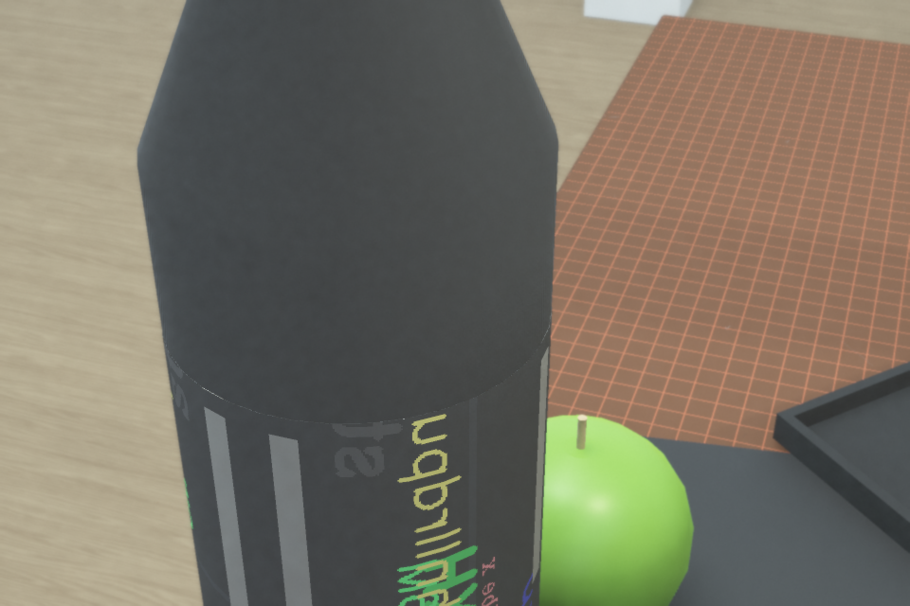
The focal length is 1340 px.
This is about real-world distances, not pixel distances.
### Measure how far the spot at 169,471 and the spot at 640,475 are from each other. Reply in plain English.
Close to 124.7 centimetres.

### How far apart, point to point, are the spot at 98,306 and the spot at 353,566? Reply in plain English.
I'd say 164.3 centimetres.

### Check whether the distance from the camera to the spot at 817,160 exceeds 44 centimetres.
yes

